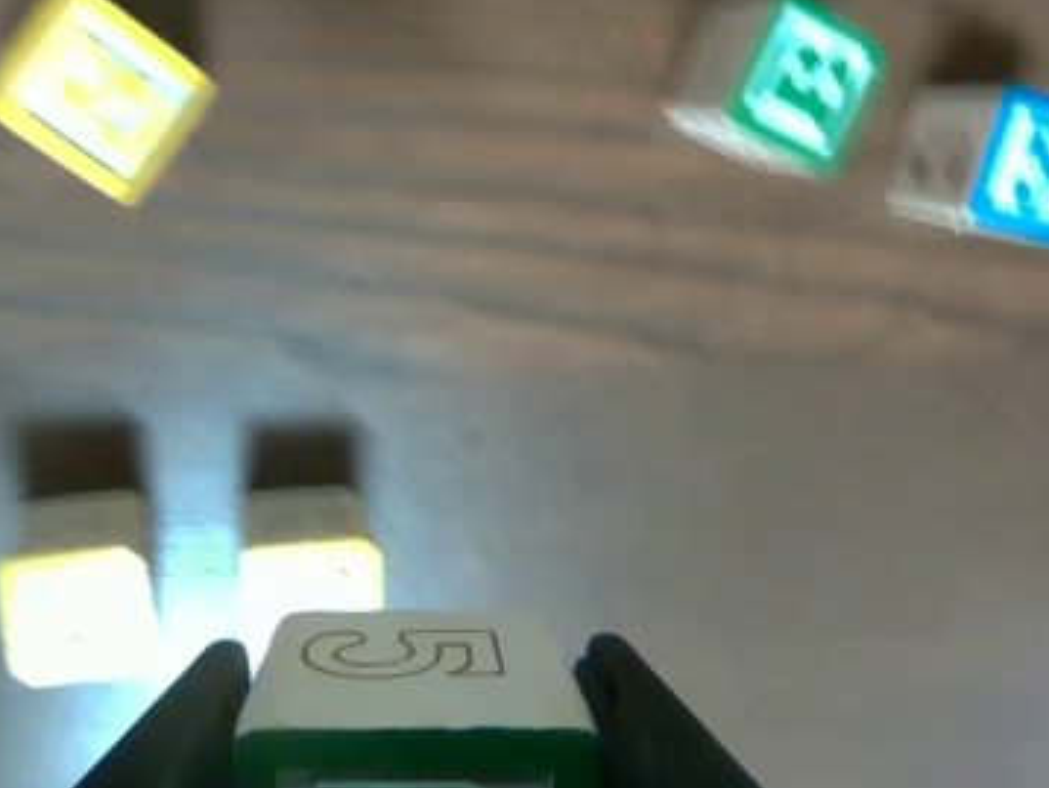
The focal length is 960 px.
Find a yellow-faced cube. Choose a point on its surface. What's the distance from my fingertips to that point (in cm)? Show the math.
Where the fingertips would meet: at (389, 691), depth ≈ 9.5 cm
Yellow-faced cube: at (95, 92), depth ≈ 17.8 cm
Forward = object depth - fingertip depth = 17.8 - 9.5 = 8.3 cm
Right of the fingertips ≈ -5.6 cm
Down from the fingertips ≈ -8.3 cm
Straight-line distance = √(forward² + right² + down²) = √(8.3² + (-5.6)² + (-8.3)²) = 13.0 cm
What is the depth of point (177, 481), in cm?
23.4
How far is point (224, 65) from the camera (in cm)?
21.0
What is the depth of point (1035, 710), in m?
0.315
